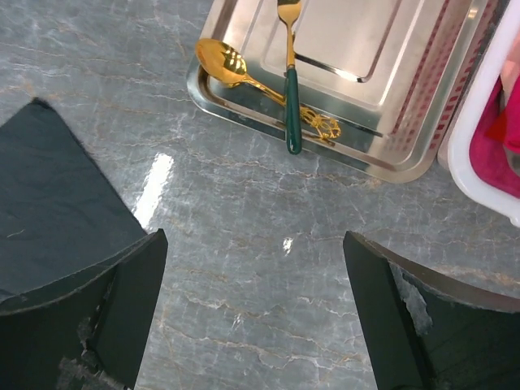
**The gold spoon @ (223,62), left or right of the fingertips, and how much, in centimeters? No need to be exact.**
3cm left

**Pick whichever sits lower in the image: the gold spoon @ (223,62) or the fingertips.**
The fingertips

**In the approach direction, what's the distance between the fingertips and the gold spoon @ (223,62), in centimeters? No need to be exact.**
Approx. 21cm

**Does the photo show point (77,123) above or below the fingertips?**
Above

